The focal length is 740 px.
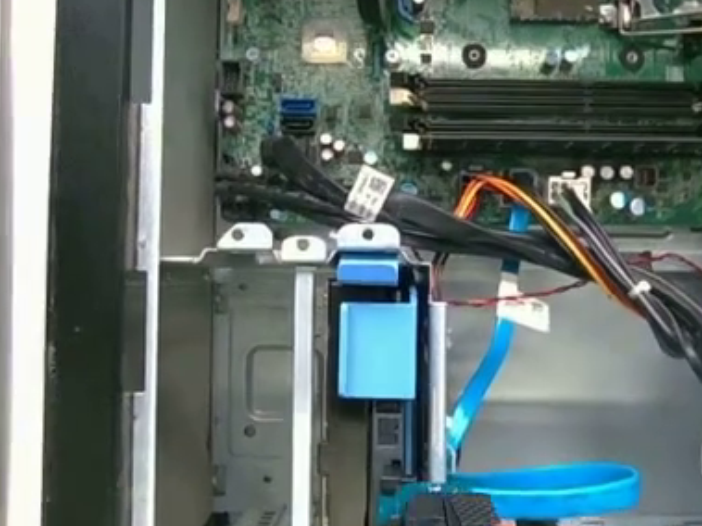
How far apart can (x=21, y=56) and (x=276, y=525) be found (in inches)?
10.31

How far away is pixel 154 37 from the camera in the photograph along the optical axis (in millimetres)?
197

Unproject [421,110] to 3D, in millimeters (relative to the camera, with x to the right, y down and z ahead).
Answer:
(32, -70, 334)

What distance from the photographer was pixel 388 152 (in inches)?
13.51

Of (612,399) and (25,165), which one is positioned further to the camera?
(25,165)

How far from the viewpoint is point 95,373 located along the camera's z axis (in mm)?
191

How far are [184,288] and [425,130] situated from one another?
0.126 meters

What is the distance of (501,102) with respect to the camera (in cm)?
33.4

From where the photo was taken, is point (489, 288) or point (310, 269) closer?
point (310, 269)

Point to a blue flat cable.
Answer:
(541, 486)

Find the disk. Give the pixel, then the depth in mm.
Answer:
(375, 349), 203 mm

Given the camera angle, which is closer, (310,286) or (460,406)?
(310,286)

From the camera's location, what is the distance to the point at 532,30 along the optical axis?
34.1cm

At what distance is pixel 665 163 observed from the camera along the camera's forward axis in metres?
0.335

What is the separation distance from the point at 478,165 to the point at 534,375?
0.348 ft

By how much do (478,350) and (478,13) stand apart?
0.161m

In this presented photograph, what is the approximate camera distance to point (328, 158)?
341mm

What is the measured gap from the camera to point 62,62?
0.192 m

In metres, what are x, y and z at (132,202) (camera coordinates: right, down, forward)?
(-0.057, -0.016, 0.196)
